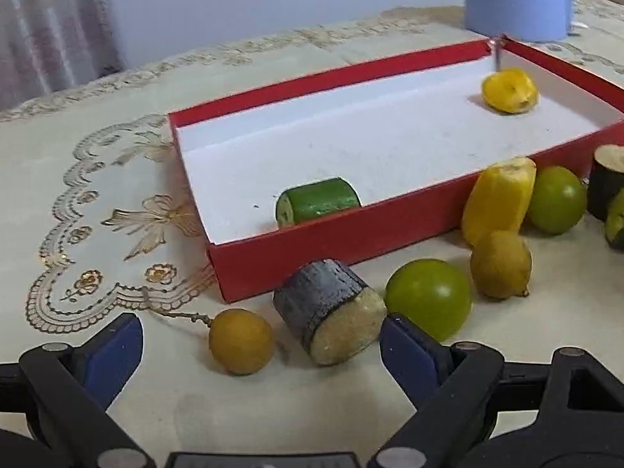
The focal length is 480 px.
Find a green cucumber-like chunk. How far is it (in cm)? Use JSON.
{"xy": [318, 201], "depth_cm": 22.2}
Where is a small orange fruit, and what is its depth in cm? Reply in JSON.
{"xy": [242, 341], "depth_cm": 17.5}
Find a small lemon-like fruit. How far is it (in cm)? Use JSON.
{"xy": [500, 264], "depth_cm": 18.3}
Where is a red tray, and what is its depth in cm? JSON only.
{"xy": [401, 223], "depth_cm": 21.8}
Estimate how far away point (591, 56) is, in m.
0.438
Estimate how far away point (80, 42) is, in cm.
123.6
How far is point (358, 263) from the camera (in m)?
0.231
